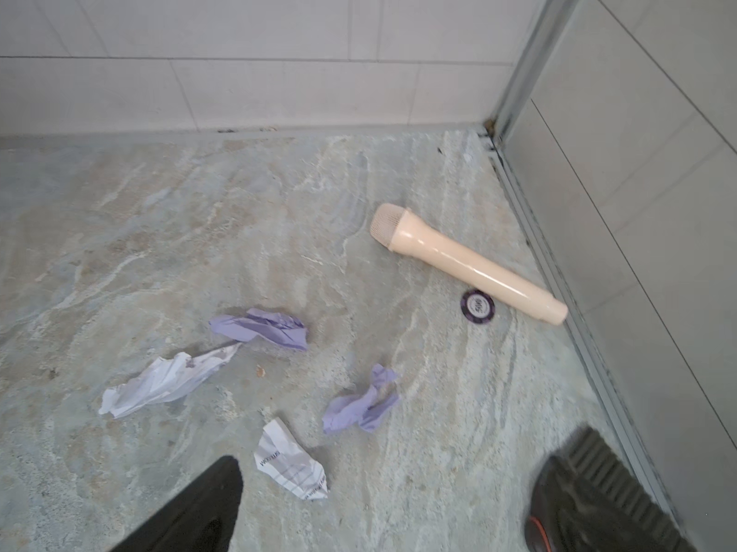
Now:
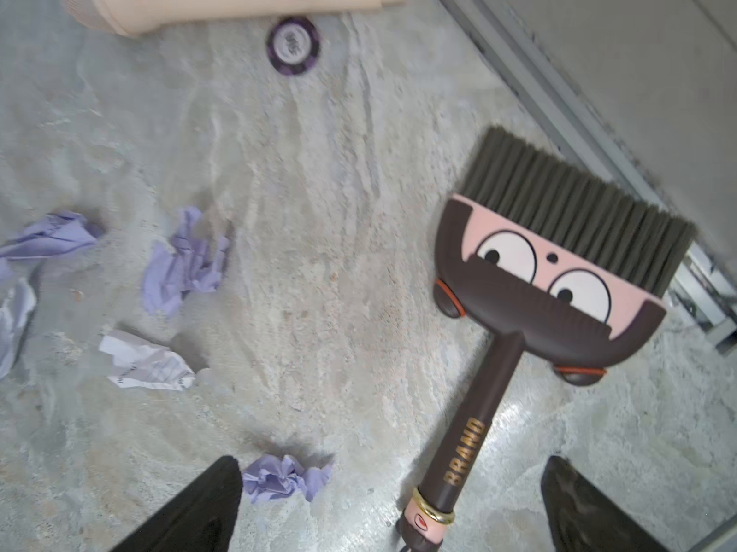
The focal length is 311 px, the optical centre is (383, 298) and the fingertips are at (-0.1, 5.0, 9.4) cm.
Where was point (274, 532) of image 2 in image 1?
out of view
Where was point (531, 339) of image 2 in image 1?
out of view
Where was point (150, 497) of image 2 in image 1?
out of view
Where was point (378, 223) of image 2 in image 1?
[498, 447]
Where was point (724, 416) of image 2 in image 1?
out of view
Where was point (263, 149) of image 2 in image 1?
[437, 353]
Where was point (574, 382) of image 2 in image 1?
out of view
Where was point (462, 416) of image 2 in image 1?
out of view
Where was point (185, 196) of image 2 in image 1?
[372, 351]
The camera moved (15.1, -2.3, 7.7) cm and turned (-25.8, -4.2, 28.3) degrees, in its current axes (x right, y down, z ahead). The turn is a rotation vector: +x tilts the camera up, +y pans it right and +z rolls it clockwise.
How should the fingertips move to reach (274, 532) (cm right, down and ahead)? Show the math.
Match in image 1: out of view, so can't triangulate
Estimated depth ~ 22.6 cm
Right of the camera ~ -7.9 cm
Down from the camera ~ 15.9 cm
From the fingertips = (right, down, depth) - fingertips = (-7.9, 15.9, 22.6) - (-0.1, 5.0, 9.4) = (-7.8, 10.9, 13.2) cm
Between the fingers? no
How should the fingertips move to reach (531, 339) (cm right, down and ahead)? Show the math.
Match in image 1: out of view, so can't triangulate
Estimated depth ~ 20.2 cm
Right of the camera ~ 9.6 cm
Down from the camera ~ 2.5 cm
From the fingertips = (right, down, depth) - fingertips = (9.6, 2.5, 20.2) - (-0.1, 5.0, 9.4) = (9.7, -2.5, 10.8) cm
Between the fingers? no
